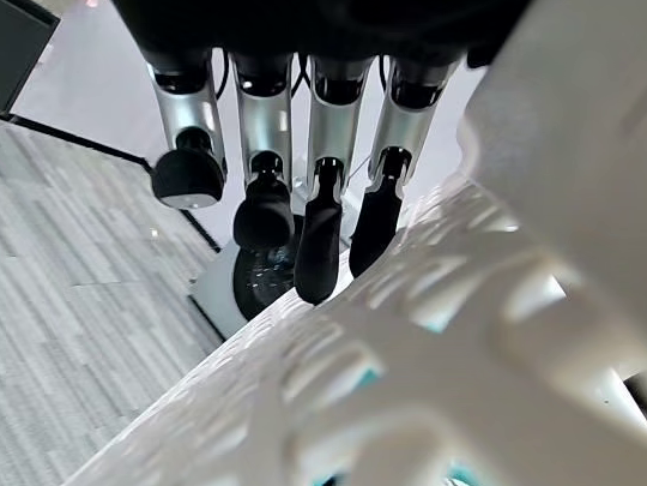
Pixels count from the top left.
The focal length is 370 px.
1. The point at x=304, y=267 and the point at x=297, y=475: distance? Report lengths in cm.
My estimate is 7.1 centimeters.
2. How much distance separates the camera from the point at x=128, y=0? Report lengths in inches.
Estimated at 2.7 inches.
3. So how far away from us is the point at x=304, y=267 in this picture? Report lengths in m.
0.139 meters.
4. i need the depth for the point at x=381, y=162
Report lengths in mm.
About 132 millimeters.
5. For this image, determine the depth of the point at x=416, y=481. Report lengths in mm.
Maybe 67 millimeters.
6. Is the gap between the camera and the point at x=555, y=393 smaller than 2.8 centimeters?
No
